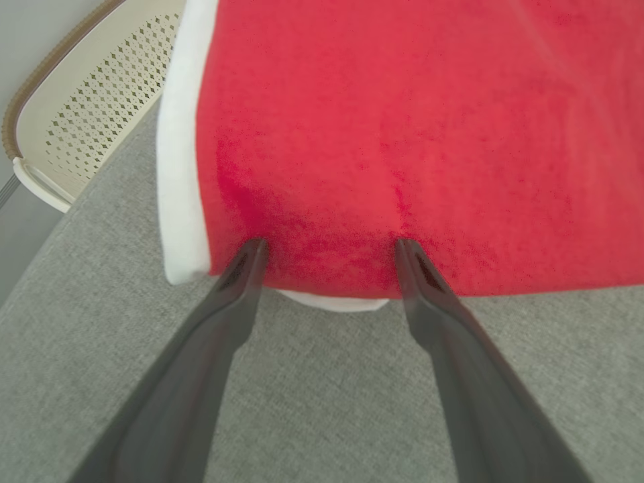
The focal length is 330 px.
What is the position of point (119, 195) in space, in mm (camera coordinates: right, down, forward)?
(-89, -20, 141)

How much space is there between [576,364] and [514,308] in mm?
30

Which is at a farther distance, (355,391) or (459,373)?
(355,391)

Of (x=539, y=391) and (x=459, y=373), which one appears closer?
(x=459, y=373)

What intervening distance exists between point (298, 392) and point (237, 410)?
0.93 inches

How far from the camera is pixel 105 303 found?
0.133m

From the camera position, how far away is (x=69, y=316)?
0.133 meters

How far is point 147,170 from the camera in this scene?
5.57 inches

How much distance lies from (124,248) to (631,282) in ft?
0.676

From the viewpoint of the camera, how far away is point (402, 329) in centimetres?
12.5

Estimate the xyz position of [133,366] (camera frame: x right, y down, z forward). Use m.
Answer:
(-0.073, 0.049, 0.126)

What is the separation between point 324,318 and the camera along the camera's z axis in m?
0.127

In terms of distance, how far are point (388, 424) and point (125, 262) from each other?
12.3 centimetres

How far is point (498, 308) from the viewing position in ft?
0.418

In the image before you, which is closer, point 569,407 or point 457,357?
point 457,357

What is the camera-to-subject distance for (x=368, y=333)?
12.5 centimetres

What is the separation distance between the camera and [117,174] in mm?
142

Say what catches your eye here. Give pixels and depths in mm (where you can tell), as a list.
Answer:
- folded red jersey (436, 134): 127 mm
- cream perforated basket (88, 100)
- grey fabric cushion (322, 403): 121 mm
